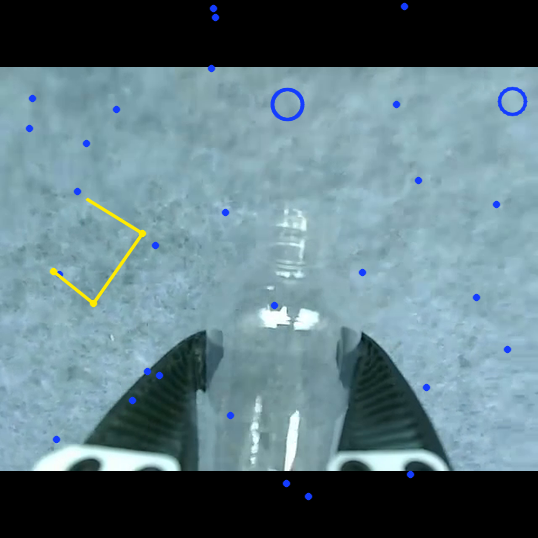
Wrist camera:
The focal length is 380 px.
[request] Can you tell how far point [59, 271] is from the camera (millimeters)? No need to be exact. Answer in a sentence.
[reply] It's 126mm away.
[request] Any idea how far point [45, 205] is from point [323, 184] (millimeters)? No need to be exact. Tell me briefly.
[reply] Looks like 86mm.
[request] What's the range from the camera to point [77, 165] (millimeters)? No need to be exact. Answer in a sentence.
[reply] I'd estimate 114mm.
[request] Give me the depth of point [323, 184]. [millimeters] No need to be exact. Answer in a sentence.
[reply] Point [323, 184] sits about 115mm away.
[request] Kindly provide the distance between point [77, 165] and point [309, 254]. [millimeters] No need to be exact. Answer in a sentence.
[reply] It's about 75mm.
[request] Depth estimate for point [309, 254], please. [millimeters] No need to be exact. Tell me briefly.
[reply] 123mm.
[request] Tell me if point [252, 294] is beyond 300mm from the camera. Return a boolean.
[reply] false
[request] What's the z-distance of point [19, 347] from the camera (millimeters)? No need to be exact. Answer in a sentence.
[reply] Its depth is about 136mm.
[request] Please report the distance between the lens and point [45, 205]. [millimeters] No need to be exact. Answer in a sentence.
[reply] I'd say 118mm.
